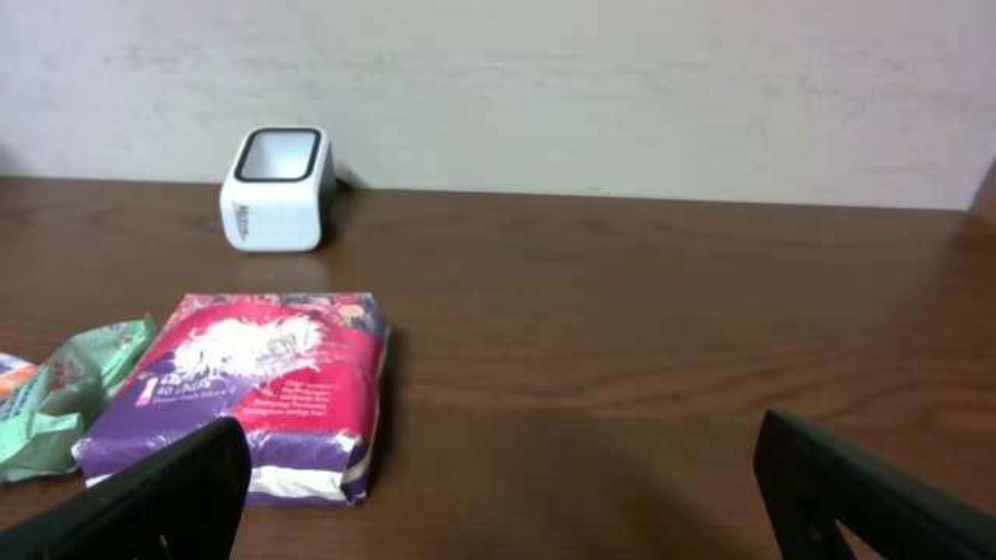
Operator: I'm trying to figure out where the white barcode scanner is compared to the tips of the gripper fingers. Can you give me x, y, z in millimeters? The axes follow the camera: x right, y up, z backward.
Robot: (-193, 116, -356)
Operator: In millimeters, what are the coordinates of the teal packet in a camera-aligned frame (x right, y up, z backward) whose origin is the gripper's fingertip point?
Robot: (-222, -31, -156)
